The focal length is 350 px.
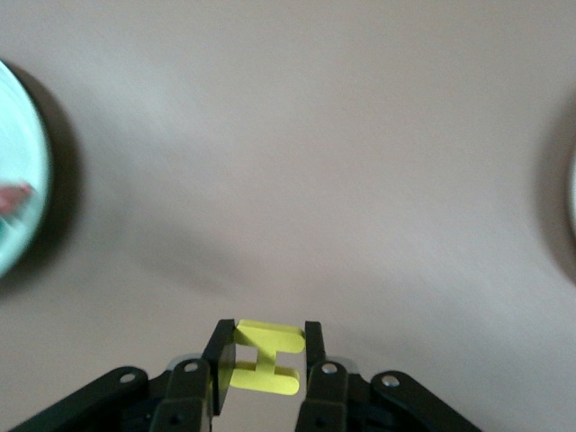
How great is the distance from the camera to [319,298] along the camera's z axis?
10.50 inches

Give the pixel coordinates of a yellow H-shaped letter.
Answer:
(266,358)

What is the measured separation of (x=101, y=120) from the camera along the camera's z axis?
265mm

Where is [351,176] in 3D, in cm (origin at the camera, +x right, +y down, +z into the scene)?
(4.6, -3.3, 26.4)

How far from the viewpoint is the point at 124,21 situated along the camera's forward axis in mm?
264

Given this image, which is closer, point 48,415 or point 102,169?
point 48,415

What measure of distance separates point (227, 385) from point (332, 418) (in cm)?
6.9

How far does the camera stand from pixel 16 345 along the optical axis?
26.9cm

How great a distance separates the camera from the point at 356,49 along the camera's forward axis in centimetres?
26.3

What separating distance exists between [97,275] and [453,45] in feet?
1.06

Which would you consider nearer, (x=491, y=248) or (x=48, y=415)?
(x=48, y=415)

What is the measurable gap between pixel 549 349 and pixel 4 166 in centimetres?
43.9

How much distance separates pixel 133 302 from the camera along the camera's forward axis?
0.27 meters

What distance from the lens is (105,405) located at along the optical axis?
101mm

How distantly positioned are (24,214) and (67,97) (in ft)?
0.31

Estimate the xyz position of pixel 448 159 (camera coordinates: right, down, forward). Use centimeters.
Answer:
(12.0, -4.6, 26.3)

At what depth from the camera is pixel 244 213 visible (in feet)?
0.87
